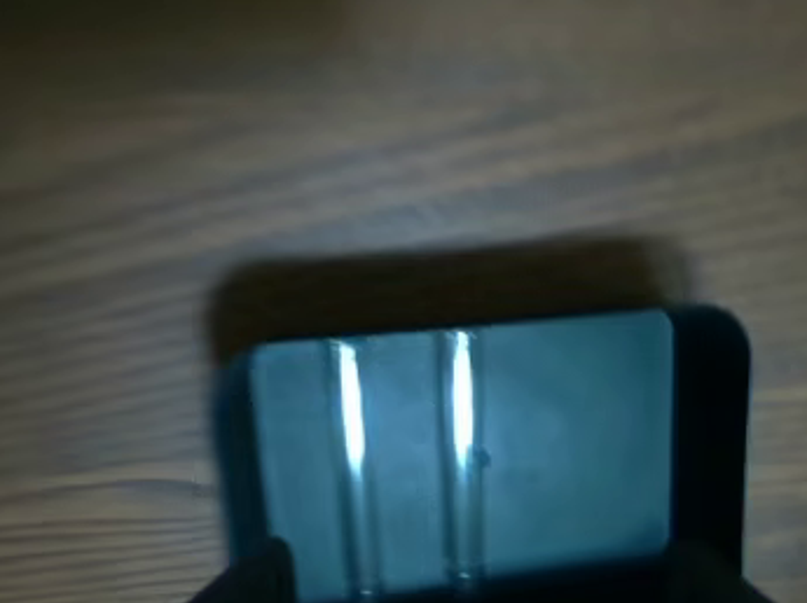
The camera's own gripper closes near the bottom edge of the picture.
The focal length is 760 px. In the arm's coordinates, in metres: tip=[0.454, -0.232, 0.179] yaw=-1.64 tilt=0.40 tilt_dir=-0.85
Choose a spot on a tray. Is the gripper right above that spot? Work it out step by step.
Tray: pixel (702, 445)
Spot straight below the gripper: (362, 309)
Error right in the image ≈ 0.129 m
Error up in the image ≈ -0.056 m
Image right, in the arm's axes = (cos(yaw), sin(yaw)) = (cos(-1.64), sin(-1.64)) = (-0.069, -0.998)
Image up, in the arm's axes = (-sin(yaw), cos(yaw)) = (0.998, -0.069)
Move = error right * image right + error up * image up = 0.129 * (-0.069, -0.998) + (-0.056) * (0.998, -0.069) = (-0.065, -0.125) m
Goal = tip + move = (0.454, -0.232) + (-0.065, -0.125) = (0.389, -0.357) m
Length of the move = sqrt((-0.065)^2 + (-0.125)^2) = 0.141 m
Lined up (within 0.02 m)? 0.141 >= 0.02, so no
